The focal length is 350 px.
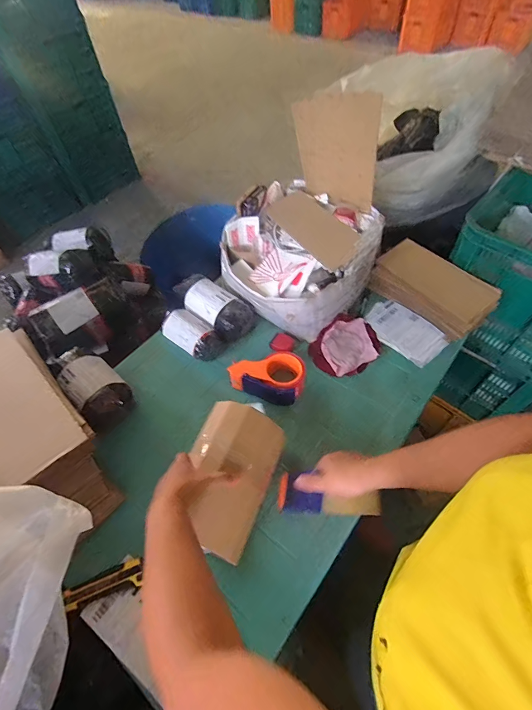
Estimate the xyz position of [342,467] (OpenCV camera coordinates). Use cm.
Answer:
(10.7, 15.7, 48.4)

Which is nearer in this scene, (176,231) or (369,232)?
(369,232)

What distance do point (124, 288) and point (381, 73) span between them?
3.289 ft

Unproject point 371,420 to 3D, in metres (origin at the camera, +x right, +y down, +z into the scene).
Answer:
(0.216, 0.134, 0.709)

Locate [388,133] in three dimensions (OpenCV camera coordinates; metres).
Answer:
(0.460, -0.833, 1.303)

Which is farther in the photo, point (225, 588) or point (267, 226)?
point (267, 226)

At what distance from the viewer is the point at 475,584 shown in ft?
0.679

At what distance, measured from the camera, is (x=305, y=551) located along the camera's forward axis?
1.937ft

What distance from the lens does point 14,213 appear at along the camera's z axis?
2185 millimetres

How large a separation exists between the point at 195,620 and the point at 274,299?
21.88 inches

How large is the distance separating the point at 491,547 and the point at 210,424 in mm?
459

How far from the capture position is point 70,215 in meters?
2.453

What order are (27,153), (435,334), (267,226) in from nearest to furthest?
(435,334) → (267,226) → (27,153)

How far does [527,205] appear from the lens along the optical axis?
104.0cm

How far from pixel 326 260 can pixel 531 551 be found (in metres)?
0.770

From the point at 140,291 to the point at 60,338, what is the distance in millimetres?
304

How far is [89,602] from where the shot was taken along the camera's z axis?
0.550 m

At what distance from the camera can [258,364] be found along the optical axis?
0.729m

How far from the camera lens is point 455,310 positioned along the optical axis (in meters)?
0.730

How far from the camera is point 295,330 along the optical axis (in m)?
0.802

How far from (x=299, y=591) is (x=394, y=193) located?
97.4cm

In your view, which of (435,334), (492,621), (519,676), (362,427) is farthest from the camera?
(435,334)

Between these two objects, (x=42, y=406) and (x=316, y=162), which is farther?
(x=316, y=162)
